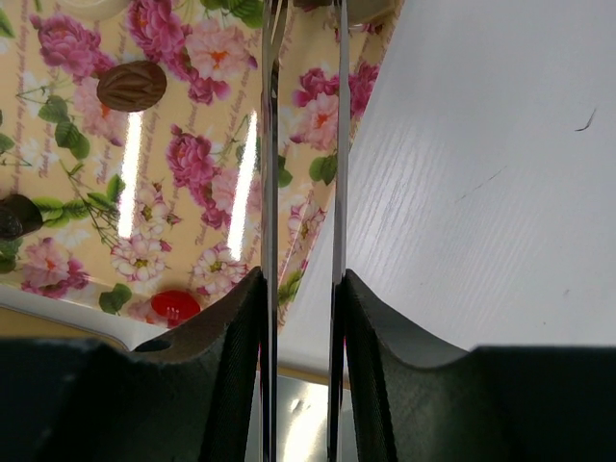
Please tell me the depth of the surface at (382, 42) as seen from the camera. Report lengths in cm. 19.1cm
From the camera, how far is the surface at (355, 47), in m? 0.203m
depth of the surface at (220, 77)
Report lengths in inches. 8.1in
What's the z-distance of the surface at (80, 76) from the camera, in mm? 206mm
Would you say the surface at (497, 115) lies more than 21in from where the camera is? no
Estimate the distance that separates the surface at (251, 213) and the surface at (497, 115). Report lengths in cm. 15.8cm
